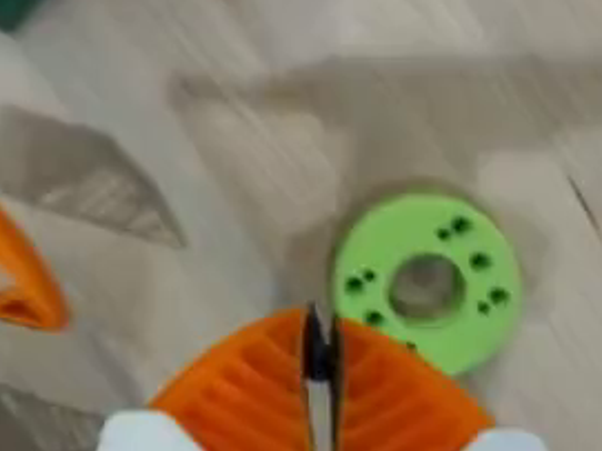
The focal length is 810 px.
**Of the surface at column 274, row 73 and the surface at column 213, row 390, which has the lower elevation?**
surface at column 274, row 73

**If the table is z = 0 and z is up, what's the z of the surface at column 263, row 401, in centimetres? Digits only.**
26

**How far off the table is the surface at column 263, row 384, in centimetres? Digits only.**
25

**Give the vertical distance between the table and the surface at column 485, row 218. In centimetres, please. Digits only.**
2

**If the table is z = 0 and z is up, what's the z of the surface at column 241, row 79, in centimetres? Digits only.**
0

